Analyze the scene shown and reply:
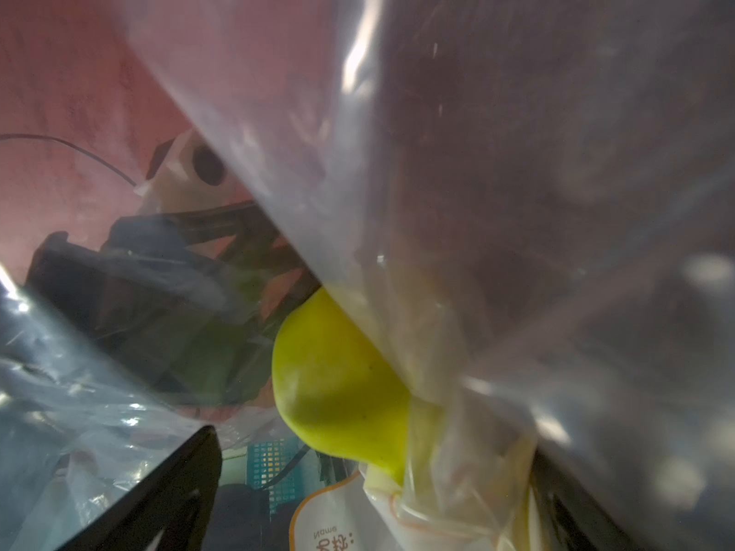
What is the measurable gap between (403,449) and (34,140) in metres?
0.498

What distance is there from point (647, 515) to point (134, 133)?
502mm

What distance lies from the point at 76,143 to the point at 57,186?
5.7 centimetres

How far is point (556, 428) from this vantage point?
8.8 centimetres

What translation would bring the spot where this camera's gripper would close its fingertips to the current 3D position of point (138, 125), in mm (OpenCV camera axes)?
(-276, -217, 274)

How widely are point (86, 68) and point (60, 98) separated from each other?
0.043m

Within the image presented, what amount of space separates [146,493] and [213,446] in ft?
0.080

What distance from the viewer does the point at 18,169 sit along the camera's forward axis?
35.5 centimetres

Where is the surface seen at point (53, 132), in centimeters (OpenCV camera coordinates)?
(-35.5, -15.1, 34.9)

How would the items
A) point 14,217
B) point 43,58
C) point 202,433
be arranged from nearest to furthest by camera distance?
point 202,433
point 43,58
point 14,217

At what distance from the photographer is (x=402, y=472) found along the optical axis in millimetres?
100

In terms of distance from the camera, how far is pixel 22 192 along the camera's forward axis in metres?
0.366

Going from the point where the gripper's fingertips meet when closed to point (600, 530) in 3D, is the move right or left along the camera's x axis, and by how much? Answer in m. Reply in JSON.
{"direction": "right", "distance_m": 0.048}

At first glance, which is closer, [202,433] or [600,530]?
[600,530]

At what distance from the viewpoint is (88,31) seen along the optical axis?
32.1 centimetres

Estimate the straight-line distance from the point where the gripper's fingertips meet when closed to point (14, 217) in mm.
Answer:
524

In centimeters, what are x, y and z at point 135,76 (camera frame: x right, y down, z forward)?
(-26.3, -21.0, 34.8)

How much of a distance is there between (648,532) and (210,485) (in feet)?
0.351

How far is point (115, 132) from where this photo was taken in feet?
1.201

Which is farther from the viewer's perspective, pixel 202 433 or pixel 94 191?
pixel 94 191

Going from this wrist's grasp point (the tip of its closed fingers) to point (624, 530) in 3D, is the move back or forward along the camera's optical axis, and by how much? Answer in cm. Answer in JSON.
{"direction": "back", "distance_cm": 3.6}

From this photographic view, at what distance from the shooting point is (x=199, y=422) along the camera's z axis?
14.5 cm

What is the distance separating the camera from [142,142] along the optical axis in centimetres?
37.8

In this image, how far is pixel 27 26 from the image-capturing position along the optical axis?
0.307m

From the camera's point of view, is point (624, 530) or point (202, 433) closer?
point (624, 530)

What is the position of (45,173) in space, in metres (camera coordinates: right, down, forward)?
(-0.379, -0.112, 0.364)

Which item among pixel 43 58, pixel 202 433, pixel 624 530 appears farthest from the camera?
pixel 43 58
